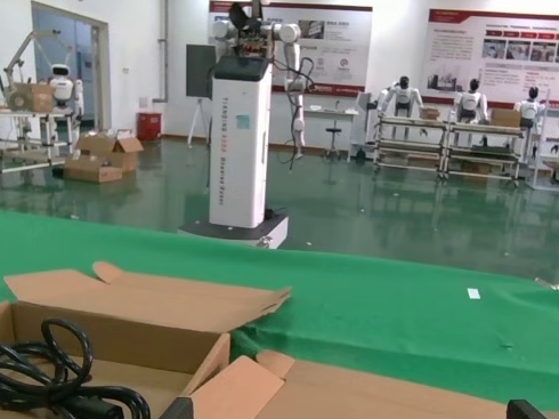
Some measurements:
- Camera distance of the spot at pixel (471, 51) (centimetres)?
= 630
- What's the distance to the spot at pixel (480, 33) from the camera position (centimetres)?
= 623
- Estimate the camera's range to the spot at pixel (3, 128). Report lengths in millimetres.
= 5261
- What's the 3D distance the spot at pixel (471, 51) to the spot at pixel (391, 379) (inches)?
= 271
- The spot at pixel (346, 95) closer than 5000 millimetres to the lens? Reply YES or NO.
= NO
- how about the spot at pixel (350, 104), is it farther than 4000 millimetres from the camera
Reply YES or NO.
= YES
